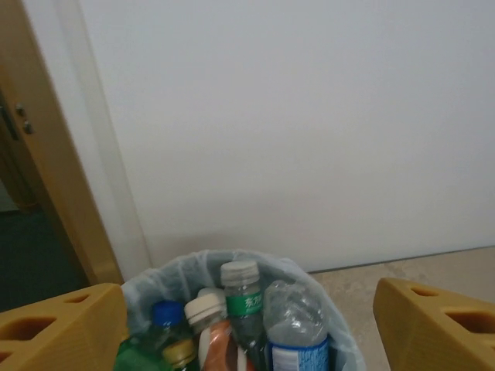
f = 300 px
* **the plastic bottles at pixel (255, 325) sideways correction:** Right 0.4 inches.
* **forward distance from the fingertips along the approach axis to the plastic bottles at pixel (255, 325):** 5.6 inches.
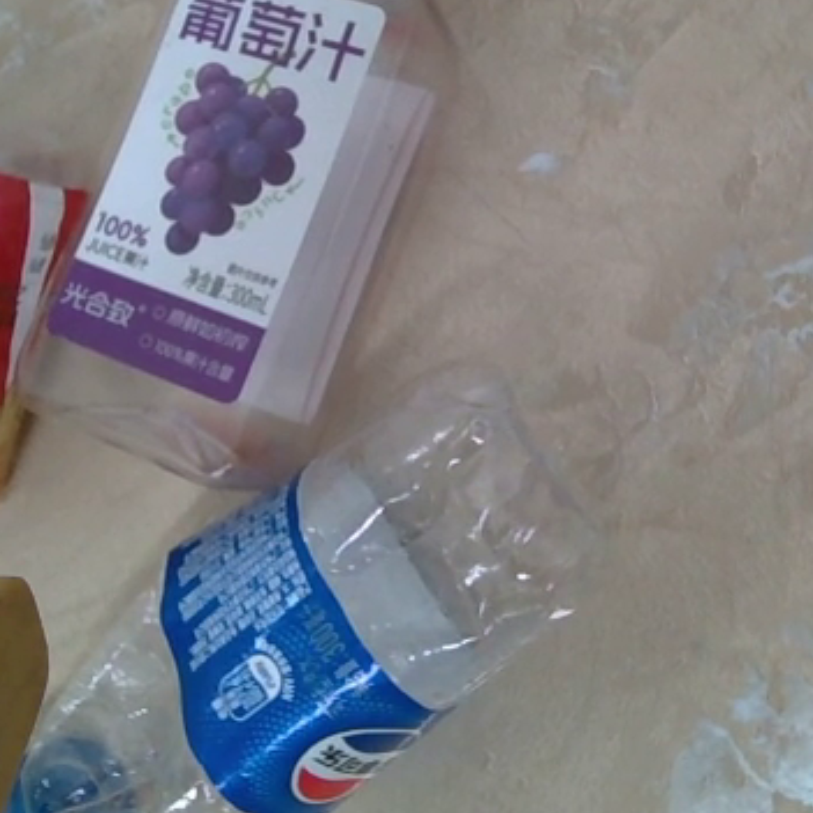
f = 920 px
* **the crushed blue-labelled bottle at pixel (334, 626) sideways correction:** Left 1.2 inches.
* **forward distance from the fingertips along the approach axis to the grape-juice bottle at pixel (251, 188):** 4.8 inches.
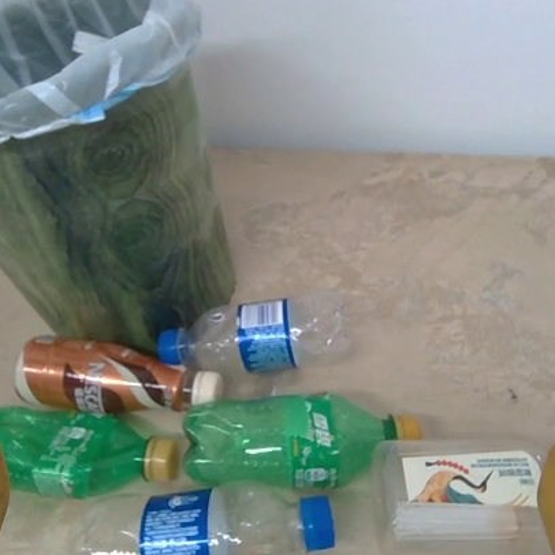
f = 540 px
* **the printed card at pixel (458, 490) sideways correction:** Right 4.0 inches.
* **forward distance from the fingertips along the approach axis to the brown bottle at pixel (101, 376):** 10.5 inches.
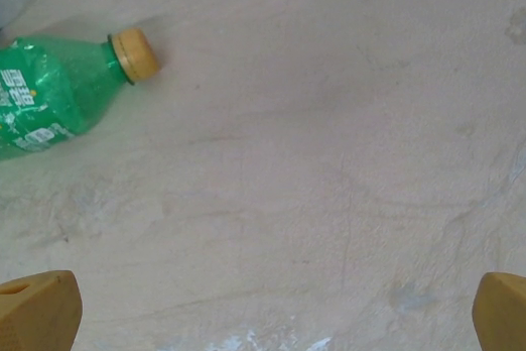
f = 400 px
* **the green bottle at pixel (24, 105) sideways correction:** Left 5.3 inches.
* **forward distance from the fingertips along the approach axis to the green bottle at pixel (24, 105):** 5.0 inches.
